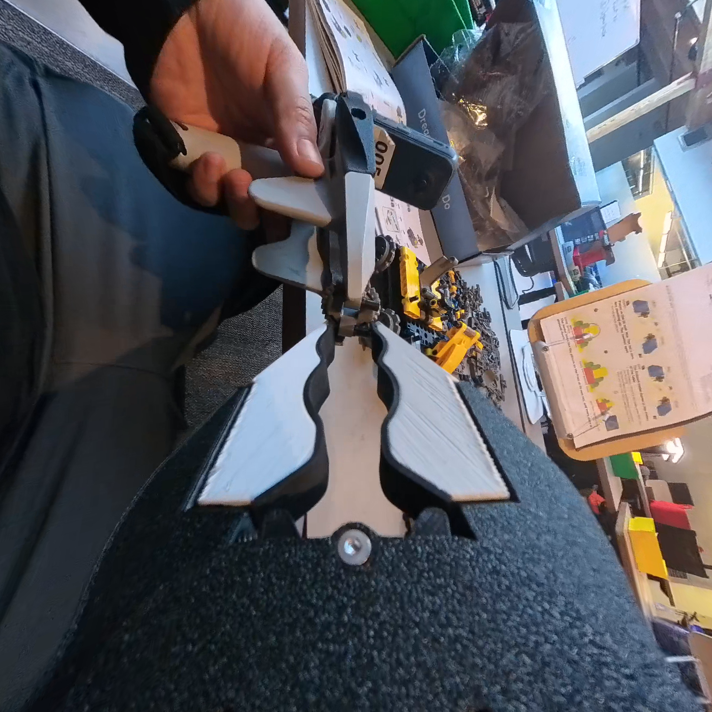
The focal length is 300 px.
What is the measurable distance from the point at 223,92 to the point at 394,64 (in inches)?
18.70

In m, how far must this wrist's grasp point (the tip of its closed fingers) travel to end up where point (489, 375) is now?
0.388

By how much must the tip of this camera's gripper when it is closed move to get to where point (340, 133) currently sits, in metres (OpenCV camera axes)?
(-0.008, -0.102, 0.003)

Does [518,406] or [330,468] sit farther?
[518,406]

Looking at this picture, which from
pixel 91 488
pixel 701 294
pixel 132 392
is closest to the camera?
pixel 91 488

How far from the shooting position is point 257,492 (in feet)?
0.210

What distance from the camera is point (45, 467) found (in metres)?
0.177

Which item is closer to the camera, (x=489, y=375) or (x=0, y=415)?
(x=0, y=415)

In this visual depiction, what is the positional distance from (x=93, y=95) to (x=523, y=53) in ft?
1.693

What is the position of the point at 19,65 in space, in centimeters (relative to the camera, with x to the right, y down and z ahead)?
(-24.7, -21.3, 21.9)

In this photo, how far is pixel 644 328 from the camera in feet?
1.878

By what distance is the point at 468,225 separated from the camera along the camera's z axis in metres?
0.451

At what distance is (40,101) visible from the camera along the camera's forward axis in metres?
0.216

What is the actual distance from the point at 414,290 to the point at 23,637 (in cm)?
34.9

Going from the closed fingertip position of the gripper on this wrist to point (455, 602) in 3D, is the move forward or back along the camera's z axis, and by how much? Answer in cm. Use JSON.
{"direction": "back", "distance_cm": 10.8}

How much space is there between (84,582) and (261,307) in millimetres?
902

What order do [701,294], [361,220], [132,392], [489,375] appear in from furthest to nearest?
[701,294]
[489,375]
[132,392]
[361,220]

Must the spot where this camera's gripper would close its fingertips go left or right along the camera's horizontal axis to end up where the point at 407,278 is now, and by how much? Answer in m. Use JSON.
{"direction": "right", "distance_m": 0.051}

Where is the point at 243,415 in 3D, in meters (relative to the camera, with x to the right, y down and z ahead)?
(-0.031, 0.017, 0.083)

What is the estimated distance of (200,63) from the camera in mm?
160

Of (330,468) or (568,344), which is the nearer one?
(330,468)

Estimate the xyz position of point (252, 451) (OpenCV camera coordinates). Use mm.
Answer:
(-25, 23, 73)

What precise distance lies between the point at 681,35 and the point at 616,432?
7328mm

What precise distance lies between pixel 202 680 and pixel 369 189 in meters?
0.161

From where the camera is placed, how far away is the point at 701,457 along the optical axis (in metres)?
4.598

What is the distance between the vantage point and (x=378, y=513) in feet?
0.835

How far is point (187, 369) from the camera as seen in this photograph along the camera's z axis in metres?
0.808
